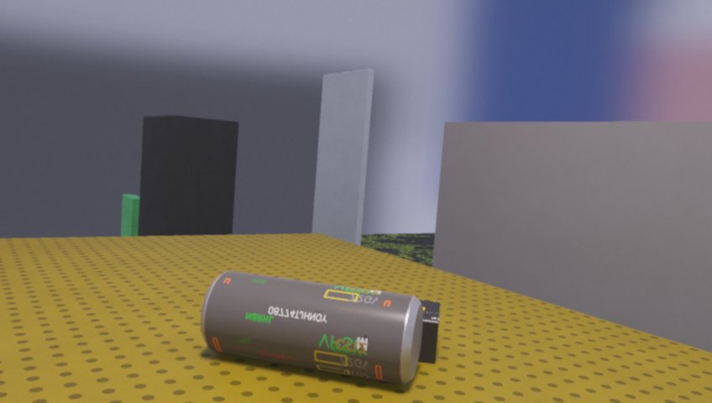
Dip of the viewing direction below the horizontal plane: 5°
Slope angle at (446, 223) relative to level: 90°
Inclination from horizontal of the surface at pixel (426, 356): 90°
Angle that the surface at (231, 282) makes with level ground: 29°
